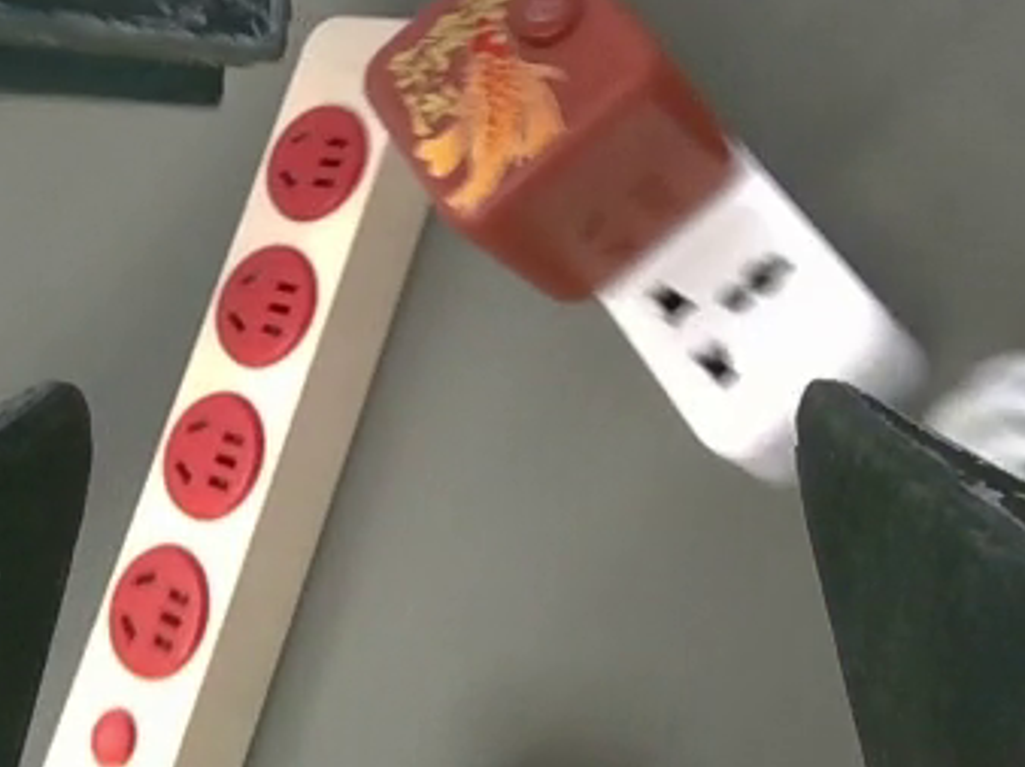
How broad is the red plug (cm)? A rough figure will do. Approximately 7 centimetres.
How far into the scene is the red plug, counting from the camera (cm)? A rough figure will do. Approximately 24 centimetres.
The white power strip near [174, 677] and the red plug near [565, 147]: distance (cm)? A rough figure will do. Approximately 19 centimetres.
